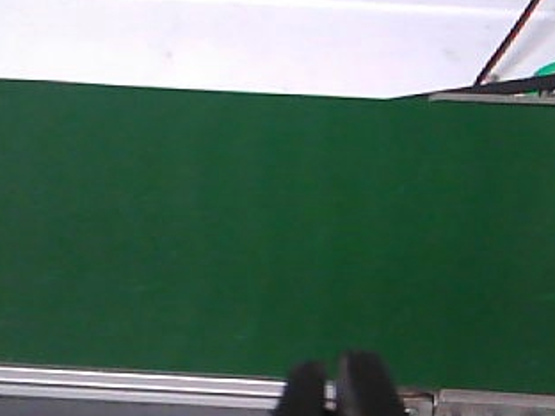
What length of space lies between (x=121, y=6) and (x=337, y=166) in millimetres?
244

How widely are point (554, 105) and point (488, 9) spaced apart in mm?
172

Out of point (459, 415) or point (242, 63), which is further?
point (242, 63)

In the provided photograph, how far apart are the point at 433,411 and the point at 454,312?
4.0cm

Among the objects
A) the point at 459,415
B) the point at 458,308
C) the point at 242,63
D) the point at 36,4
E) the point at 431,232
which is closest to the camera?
the point at 459,415

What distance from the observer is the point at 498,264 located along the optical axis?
1.123ft

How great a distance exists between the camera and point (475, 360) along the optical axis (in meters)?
0.316

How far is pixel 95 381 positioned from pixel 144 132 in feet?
0.393

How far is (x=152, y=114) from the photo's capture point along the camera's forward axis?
0.398 m

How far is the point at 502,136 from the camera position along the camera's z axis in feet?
1.265

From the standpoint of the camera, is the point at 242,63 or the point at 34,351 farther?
the point at 242,63

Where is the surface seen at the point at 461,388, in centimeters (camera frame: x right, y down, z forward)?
(6.5, 6.4, 30.9)

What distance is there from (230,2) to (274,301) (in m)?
0.279

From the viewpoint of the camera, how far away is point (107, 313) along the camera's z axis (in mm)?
332

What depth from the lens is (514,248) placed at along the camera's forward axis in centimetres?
34.7

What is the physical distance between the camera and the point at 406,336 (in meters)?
0.323

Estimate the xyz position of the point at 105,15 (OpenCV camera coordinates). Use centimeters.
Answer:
(-10.6, -12.0, 55.1)

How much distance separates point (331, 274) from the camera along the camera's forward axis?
0.341 metres

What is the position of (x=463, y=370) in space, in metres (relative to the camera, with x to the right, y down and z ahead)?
(0.067, 0.058, 0.313)

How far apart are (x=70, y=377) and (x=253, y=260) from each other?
0.263 ft

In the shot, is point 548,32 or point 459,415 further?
point 548,32

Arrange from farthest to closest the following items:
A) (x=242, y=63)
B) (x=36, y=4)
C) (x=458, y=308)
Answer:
1. (x=36, y=4)
2. (x=242, y=63)
3. (x=458, y=308)

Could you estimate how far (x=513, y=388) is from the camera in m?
0.308
